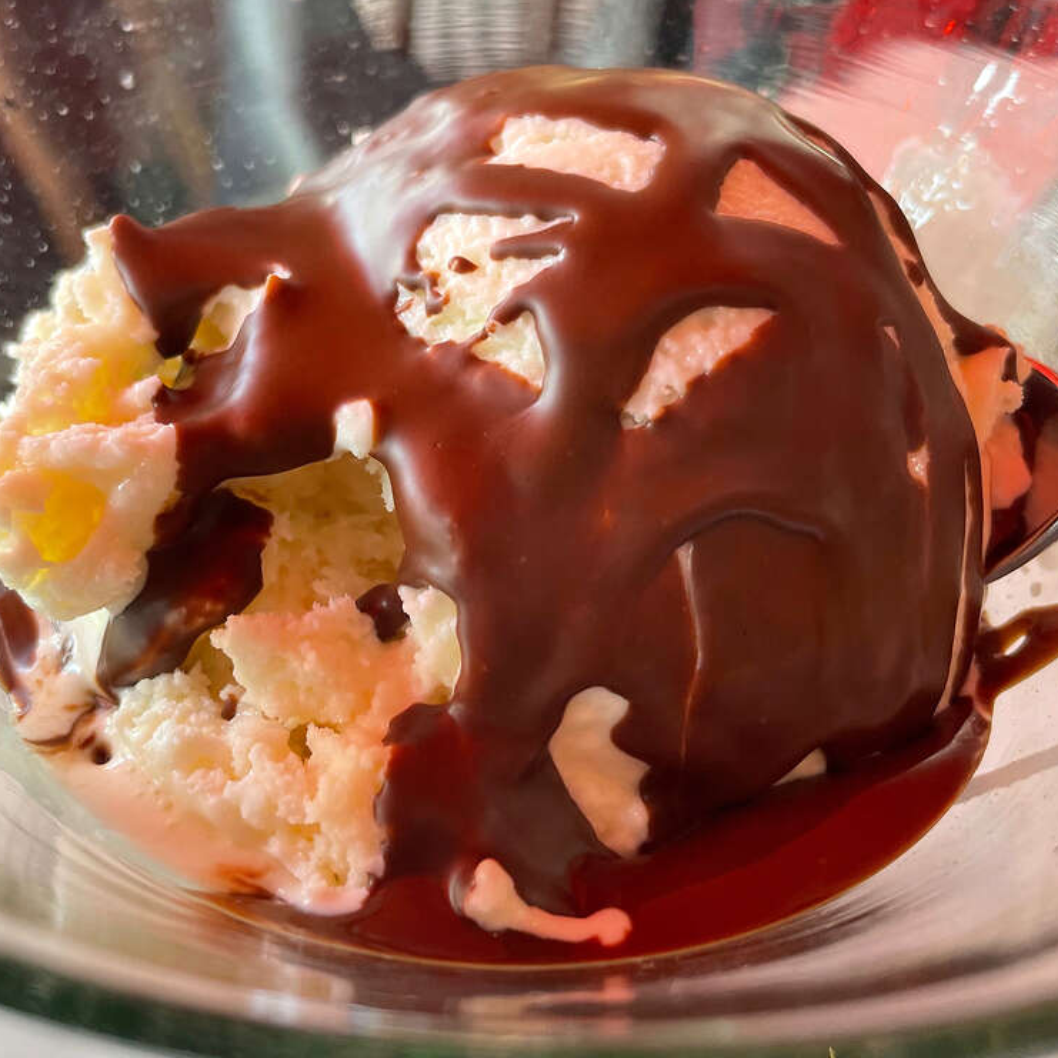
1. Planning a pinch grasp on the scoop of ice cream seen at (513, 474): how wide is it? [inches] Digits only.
2.4
